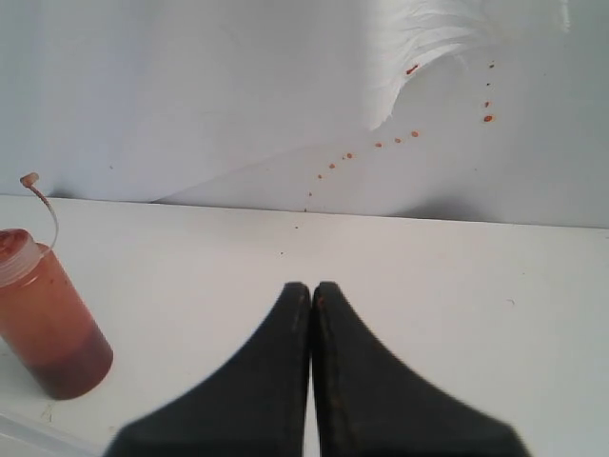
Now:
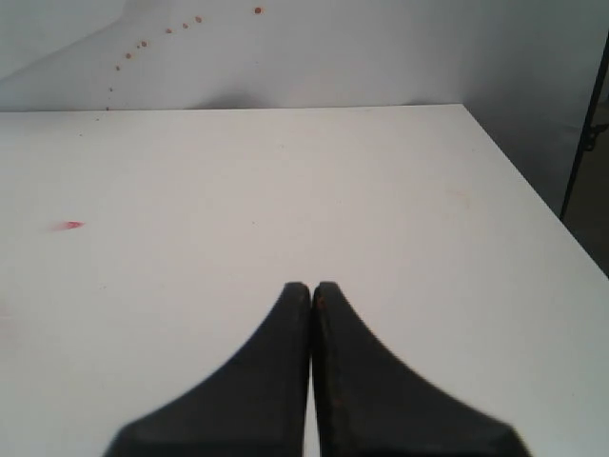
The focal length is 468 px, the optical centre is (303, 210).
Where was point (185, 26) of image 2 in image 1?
[397, 140]
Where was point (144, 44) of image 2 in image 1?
[349, 156]
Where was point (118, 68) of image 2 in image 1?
[320, 176]
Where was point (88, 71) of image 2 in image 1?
[289, 178]
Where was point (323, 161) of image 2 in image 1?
[571, 341]
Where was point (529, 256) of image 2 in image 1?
out of view
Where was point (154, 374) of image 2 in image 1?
out of view
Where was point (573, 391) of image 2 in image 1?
out of view
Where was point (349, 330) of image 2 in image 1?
on the gripper
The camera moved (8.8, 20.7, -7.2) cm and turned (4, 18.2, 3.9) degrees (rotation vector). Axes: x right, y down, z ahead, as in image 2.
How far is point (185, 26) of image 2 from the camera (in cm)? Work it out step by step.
Match in image 1: (397, 140)
Lens distortion: small
Without the rotation = (397, 140) rotated by (-4, -18.2, -3.9) degrees = (243, 173)
Parallax in y = 173 - 26 = 147 px
Pixels from centre = 173 - 210 = -37 px
Depth = (focal length × move down - pixels from centre × move ahead) / parallax = (468 × 20.7 - (-37) × (-7.2)) / 147 = (9687.6 - 266.4) / 147 = 9421.2 / 147 = 64.1 cm
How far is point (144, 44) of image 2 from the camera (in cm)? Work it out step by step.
Match in image 1: (349, 156)
Lens distortion: small
Without the rotation = (349, 156) rotated by (-4, -18.2, -3.9) degrees = (196, 190)
Parallax in y = 190 - 44 = 146 px
Pixels from centre = 190 - 210 = -20 px
Depth = (focal length × move down - pixels from centre × move ahead) / parallax = (468 × 20.7 - (-20) × (-7.2)) / 146 = (9687.6 - 144) / 146 = 9543.6 / 146 = 65.4 cm
